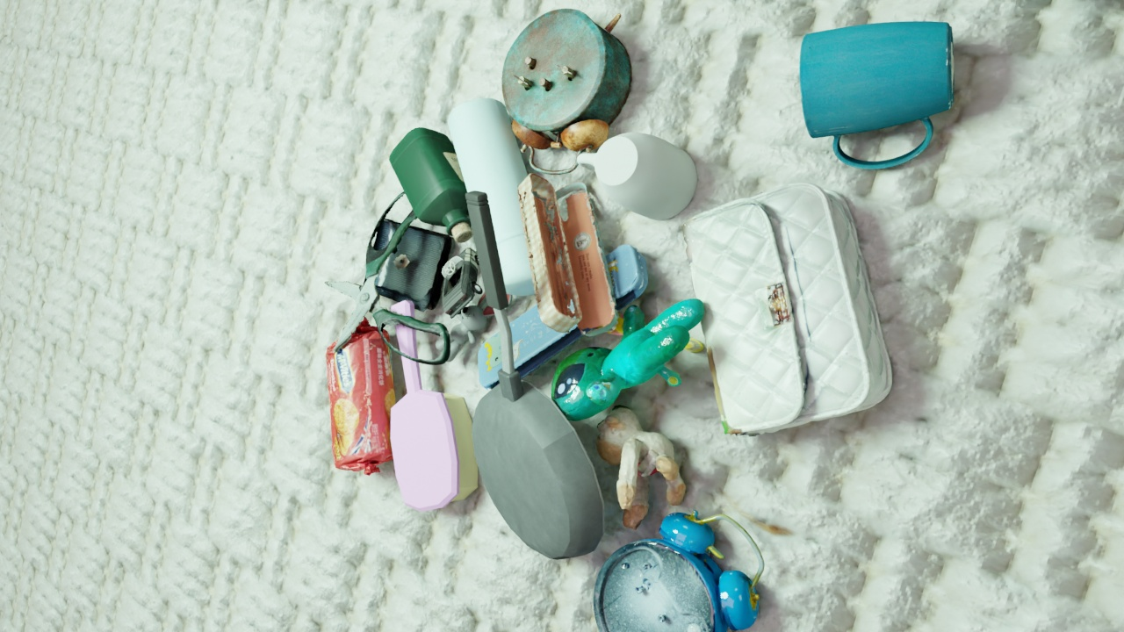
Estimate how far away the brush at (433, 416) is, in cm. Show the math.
Edge pixels: (411, 327), (432, 510)
Real size across the view ≈ 20.2 cm
Size in the image = sqrt((432 - 411)^2 + (510 - 327)^2) = 184 px
Focal length ≈ 810 px
Distance from the camera = focal length * real size / size in the image = 810 * 20.2 / 184 = 88.9 cm
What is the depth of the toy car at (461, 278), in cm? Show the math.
Edge pixels: (453, 256), (462, 313)
Real size across the view ≈ 6.0 cm
Size in the image = sqrt((462 - 453)^2 + (313 - 256)^2) = 58 px
Distance from the camera = focal length * real size / size in the image = 810 * 6.0 / 58 = 83.8 cm
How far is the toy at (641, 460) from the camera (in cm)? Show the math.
Edge pixels: (611, 410), (646, 514)
Real size across the view ≈ 9.9 cm
Size in the image = sqrt((646 - 611)^2 + (514 - 410)^2) = 110 px
Distance from the camera = focal length * real size / size in the image = 810 * 9.9 / 110 = 72.9 cm
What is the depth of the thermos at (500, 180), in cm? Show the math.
Edge pixels: (467, 100), (532, 295)
Real size across the view ≈ 21.1 cm
Size in the image = sqrt((532 - 467)^2 + (295 - 100)^2) = 206 px
Distance from the camera = focal length * real size / size in the image = 810 * 21.1 / 206 = 83.0 cm
